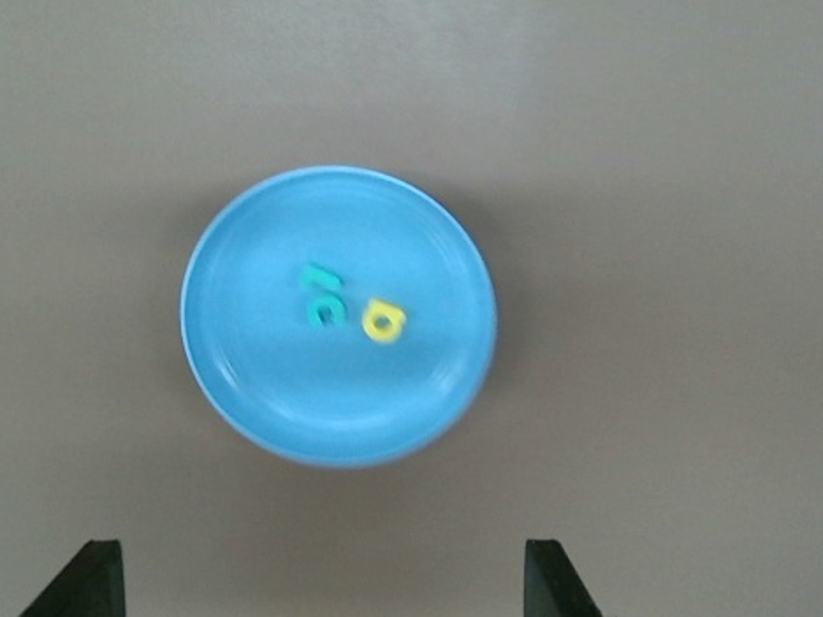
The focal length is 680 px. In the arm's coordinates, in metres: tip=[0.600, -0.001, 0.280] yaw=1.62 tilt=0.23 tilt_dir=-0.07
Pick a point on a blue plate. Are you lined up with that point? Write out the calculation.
Blue plate: at (338, 312)
Where the gripper would land: (364, 256)
Error right in the image ≈ -0.018 m
Error up in the image ≈ -0.035 m
Image right, in the arm's axes = (cos(yaw), sin(yaw)) = (cos(1.62), sin(1.62)) = (-0.049, 0.999)
Image up, in the arm's axes = (-sin(yaw), cos(yaw)) = (-0.999, -0.049)
Move = error right · image right + error up · image up = -0.018 · (-0.049, 0.999) + (-0.035) · (-0.999, -0.049) = (0.036, -0.016) m
Goal = tip + move = (0.600, -0.001) + (0.036, -0.016) = (0.636, -0.017) m
Distance to move = √(0.036² + (-0.016)²) = 0.039 m
Lined up (within 0.02 m)? 0.039 ≥ 0.02, so no
